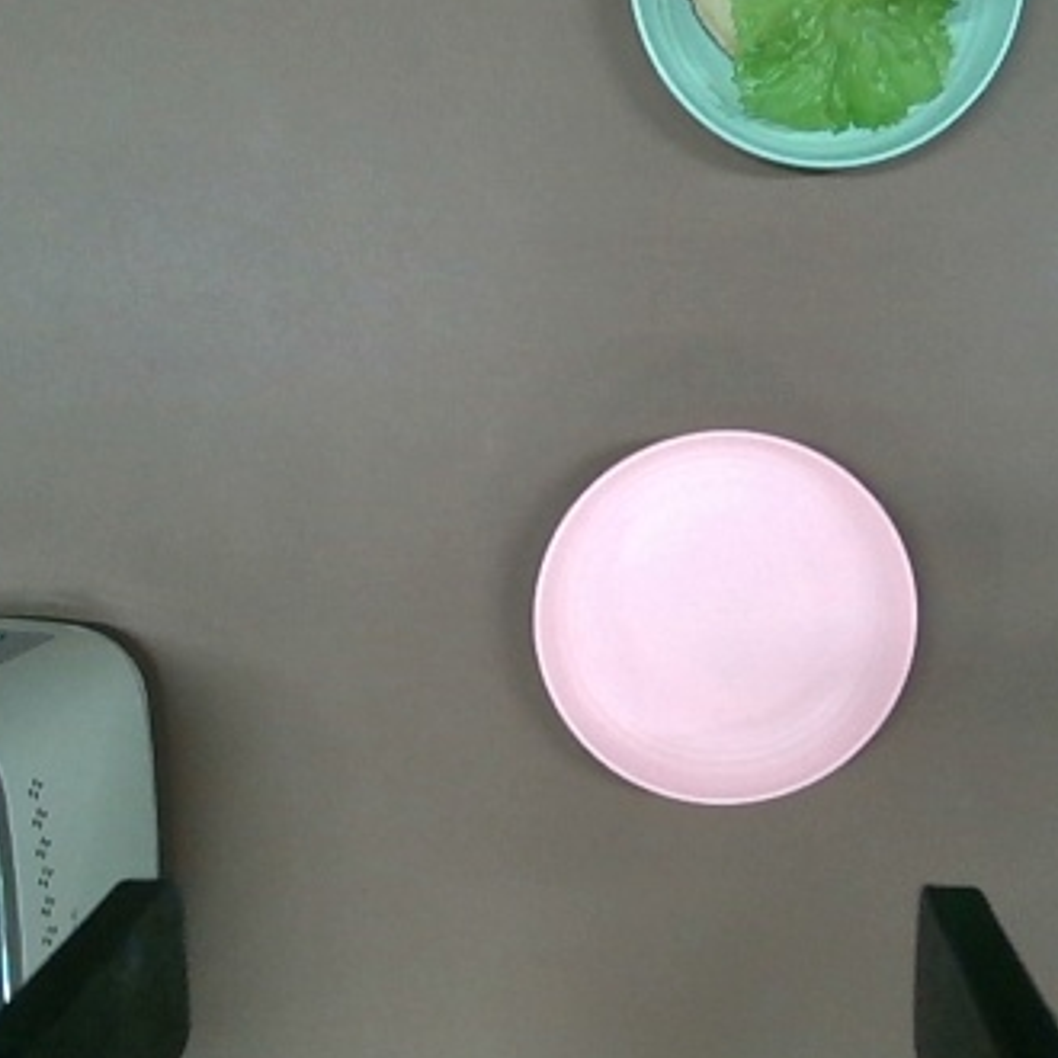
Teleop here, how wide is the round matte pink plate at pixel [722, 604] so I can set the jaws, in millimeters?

200 mm.

